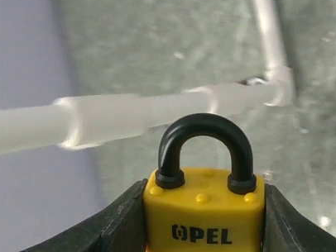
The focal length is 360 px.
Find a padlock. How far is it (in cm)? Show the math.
Position in the image: (205, 224)
Endpoints: (142, 197), (265, 197)
Apparent size = 265 − 142 = 123 px
Physical size ≈ 4.3 cm
Distance from the camera = focal length × physical size ÷ apparent size = 360 × 4.3 ÷ 123 = 12.6 cm
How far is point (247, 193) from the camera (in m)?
0.126
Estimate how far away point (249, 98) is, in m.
0.396
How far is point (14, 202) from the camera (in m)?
0.694
